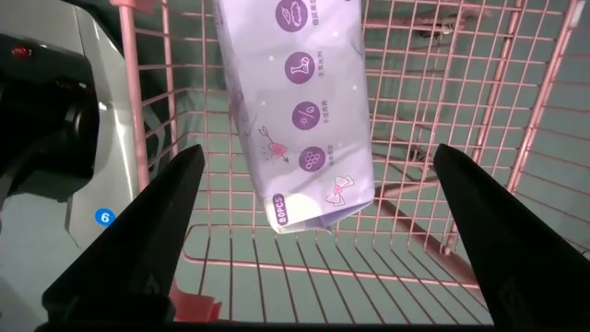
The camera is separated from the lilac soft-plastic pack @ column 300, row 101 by 0.200 m.
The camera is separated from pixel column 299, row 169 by 0.216 m.
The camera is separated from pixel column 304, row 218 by 0.231 m.
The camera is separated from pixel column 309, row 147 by 0.212 m.
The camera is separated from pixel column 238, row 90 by 0.195 m.
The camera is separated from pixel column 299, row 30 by 0.187 m.
